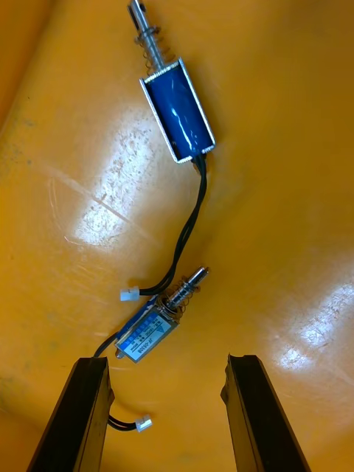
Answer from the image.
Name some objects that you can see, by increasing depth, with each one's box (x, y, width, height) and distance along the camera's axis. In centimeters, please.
- blue metal solenoid: [128, 0, 87, 163], 9.4 cm
- blue metal solenoid: [115, 267, 94, 96], 11.9 cm

